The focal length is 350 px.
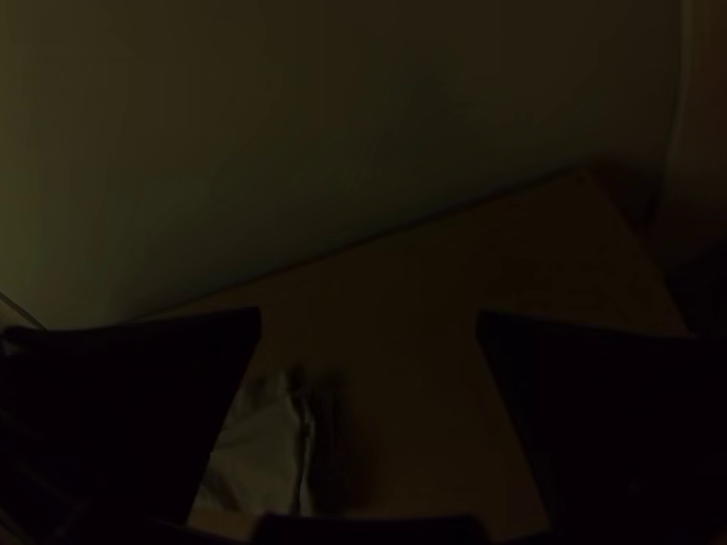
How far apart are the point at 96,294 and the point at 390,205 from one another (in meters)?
0.730

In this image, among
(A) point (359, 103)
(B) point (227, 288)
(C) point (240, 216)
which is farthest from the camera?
(B) point (227, 288)

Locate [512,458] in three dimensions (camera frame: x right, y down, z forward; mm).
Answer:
(151, 199, 300)

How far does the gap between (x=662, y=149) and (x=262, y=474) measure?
0.883 meters

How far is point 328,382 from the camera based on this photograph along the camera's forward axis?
43.9 cm

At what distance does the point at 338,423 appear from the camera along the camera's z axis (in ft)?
1.312

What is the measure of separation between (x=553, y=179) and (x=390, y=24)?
32.9 cm

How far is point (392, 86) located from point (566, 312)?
1.115ft

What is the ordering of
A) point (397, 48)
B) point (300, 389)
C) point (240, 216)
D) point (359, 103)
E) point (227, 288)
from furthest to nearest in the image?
point (227, 288) → point (240, 216) → point (300, 389) → point (359, 103) → point (397, 48)

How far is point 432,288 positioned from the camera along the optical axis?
454mm

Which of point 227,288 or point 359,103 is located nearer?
point 359,103

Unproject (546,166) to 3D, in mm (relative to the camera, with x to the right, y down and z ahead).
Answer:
(294, -163, 480)

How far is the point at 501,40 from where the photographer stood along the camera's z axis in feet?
1.053

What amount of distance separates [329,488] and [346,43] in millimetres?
511

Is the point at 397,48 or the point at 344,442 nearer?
the point at 397,48

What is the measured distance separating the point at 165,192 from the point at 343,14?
14.27 inches

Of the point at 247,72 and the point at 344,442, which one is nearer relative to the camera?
the point at 247,72

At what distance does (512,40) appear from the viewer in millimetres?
320

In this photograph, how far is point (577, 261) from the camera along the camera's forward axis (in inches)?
14.94

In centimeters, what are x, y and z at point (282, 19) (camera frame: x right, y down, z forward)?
(-8.9, -26.4, 28.8)

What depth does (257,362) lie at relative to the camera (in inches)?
19.77

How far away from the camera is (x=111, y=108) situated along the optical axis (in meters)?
0.333

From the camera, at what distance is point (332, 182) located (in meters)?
0.477
